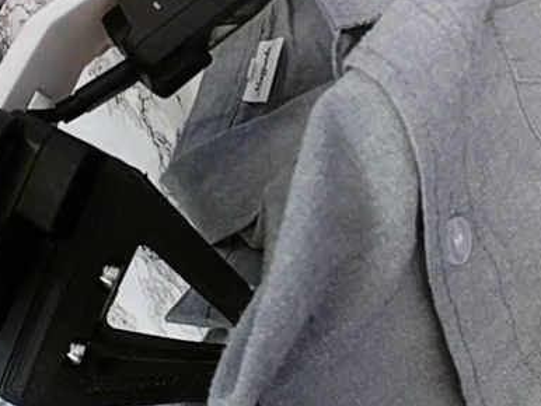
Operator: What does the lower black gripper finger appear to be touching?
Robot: Grey fabric
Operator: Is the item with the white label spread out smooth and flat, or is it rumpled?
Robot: Rumpled, with folds
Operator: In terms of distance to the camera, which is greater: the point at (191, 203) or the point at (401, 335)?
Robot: the point at (191, 203)
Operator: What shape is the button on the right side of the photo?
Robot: Round
